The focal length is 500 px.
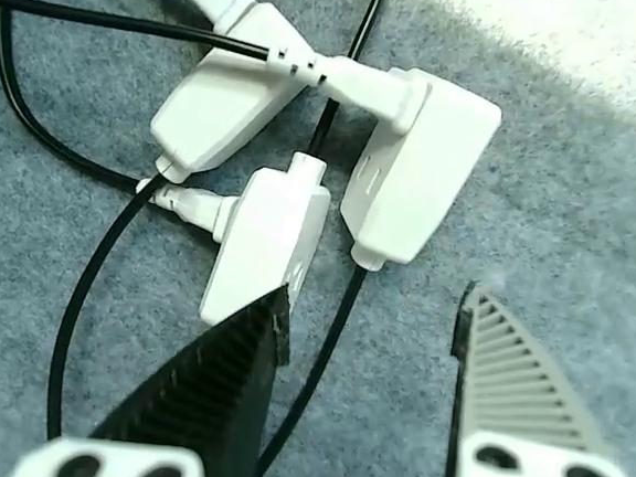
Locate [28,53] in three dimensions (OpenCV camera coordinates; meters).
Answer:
(-0.093, -0.059, 0.159)

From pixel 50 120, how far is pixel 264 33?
0.08 meters

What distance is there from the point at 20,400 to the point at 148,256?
0.07m

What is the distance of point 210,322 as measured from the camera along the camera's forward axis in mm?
138

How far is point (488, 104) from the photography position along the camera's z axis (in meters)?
0.12

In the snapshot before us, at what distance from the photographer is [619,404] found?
158 millimetres

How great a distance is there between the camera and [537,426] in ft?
0.27

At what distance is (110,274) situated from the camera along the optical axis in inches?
6.61

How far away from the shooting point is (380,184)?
125 millimetres

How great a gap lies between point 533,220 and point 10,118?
17.0 cm

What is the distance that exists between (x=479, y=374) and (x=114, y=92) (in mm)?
135

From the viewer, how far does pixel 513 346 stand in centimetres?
10.4

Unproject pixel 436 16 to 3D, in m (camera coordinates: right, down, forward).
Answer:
(0.035, -0.065, 0.145)

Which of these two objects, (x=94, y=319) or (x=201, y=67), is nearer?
(x=201, y=67)

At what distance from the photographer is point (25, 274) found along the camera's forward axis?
6.75 inches

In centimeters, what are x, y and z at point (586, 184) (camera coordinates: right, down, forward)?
(8.0, -1.6, 14.9)

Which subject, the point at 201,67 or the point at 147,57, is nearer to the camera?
the point at 201,67

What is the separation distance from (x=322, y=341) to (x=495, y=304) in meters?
0.06

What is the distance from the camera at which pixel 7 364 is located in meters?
0.18

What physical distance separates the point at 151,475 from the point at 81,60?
5.29 inches
